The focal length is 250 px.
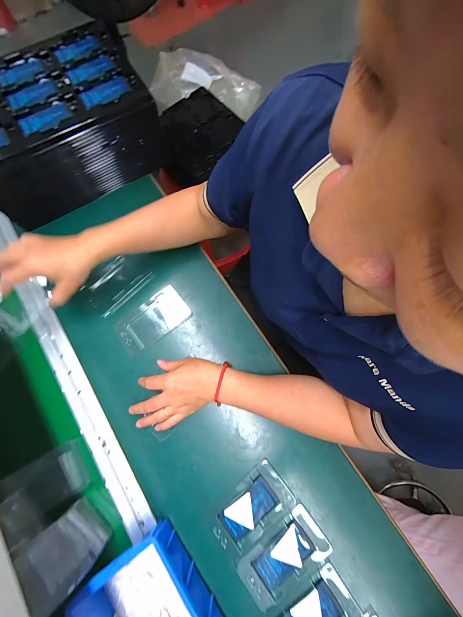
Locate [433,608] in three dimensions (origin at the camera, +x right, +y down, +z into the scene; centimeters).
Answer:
(29.6, 44.0, 36.8)

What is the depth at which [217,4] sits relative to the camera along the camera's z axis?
1.68m

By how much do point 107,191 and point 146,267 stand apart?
20.2cm

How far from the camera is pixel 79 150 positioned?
0.44 meters

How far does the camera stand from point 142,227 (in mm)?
408

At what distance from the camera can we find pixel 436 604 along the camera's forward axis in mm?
366

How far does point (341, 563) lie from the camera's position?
0.37 metres

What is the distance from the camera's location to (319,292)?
0.27m

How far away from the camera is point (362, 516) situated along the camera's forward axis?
1.259 ft

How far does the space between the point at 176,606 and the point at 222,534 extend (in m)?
0.10

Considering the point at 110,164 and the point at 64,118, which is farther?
the point at 110,164

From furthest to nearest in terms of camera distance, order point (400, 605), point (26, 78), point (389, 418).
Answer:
point (26, 78) → point (400, 605) → point (389, 418)

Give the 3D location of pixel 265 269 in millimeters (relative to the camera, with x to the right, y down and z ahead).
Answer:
(43, -49, 318)

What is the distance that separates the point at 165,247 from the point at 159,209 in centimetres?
6.4

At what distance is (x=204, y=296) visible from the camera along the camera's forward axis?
480 mm

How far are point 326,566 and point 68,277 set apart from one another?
56.4 cm

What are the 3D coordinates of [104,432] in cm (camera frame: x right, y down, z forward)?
(-21.2, 20.8, 42.1)

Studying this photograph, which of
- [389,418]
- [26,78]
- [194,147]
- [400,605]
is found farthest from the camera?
[194,147]

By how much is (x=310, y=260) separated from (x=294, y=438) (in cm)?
32.3

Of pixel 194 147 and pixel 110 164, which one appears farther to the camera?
pixel 194 147

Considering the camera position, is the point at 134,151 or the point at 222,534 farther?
the point at 134,151

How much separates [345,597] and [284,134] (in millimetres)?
588

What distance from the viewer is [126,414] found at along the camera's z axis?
42.7 centimetres
